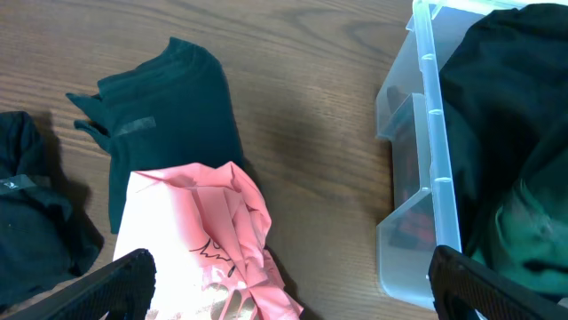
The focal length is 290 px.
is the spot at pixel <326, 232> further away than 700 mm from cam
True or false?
False

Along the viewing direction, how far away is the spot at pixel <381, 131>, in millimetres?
335 mm

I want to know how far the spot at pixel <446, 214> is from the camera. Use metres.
0.161 m

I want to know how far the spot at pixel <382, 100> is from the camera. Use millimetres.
344 mm

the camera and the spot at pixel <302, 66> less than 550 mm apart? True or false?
True

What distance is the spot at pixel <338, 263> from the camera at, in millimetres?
280 mm

